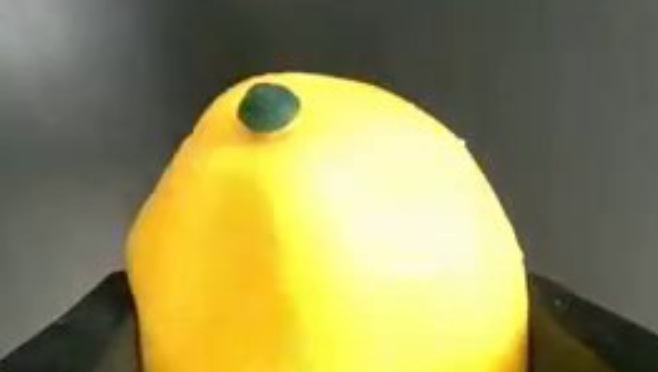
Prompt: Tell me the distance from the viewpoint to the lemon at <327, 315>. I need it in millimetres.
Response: roughly 91 mm

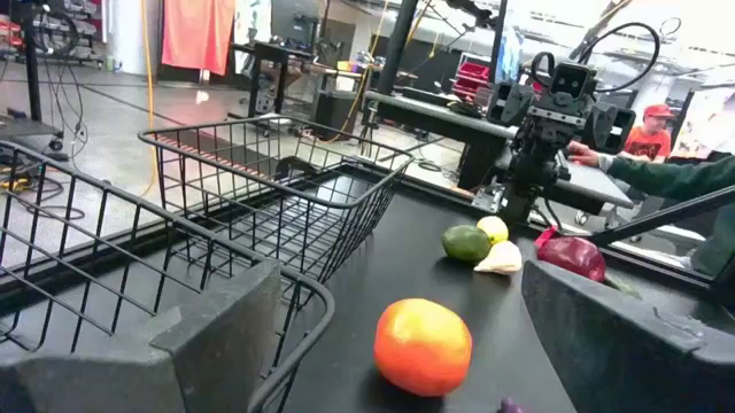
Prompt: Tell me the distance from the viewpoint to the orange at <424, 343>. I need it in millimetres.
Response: roughly 263 mm

